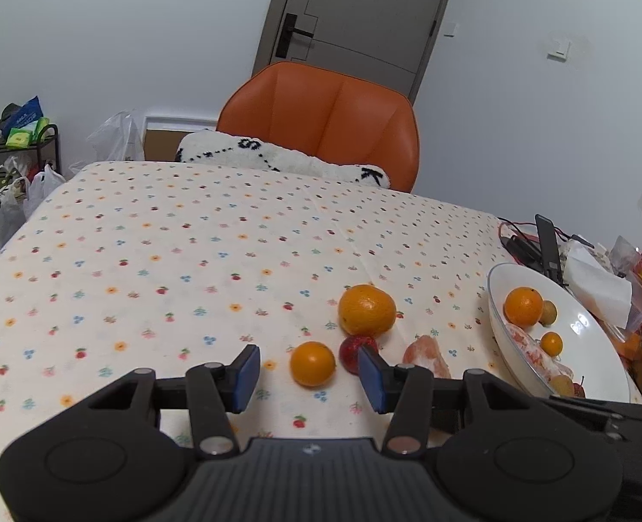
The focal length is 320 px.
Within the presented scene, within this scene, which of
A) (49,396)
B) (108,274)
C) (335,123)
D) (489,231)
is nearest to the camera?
(49,396)

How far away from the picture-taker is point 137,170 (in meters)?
0.332

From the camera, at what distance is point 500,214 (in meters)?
1.080

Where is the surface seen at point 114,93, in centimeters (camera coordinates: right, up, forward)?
(-98.1, 82.6, 114.7)

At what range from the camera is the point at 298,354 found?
0.166 meters

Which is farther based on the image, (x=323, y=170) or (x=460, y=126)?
(x=460, y=126)

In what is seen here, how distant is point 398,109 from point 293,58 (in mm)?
940

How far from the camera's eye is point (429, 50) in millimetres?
1399

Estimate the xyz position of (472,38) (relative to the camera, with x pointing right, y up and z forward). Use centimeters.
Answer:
(72.3, 106.1, 111.6)

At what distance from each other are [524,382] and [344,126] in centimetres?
67.9

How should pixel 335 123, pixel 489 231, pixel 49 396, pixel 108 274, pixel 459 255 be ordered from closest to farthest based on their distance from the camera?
pixel 49 396 → pixel 108 274 → pixel 459 255 → pixel 489 231 → pixel 335 123

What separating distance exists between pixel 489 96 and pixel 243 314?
138.1cm

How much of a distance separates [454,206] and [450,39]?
1352mm

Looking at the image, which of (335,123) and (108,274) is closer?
(108,274)

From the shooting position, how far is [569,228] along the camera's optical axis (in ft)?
2.597

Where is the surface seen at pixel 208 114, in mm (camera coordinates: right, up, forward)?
(-544, 725, 1382)

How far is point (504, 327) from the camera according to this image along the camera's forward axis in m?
0.203

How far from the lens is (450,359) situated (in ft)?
0.718

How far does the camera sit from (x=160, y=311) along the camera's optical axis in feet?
0.602

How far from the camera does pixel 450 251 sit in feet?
1.215

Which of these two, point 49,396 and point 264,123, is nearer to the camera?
point 49,396

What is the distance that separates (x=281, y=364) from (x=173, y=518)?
0.146 meters

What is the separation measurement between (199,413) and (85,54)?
1.739 meters
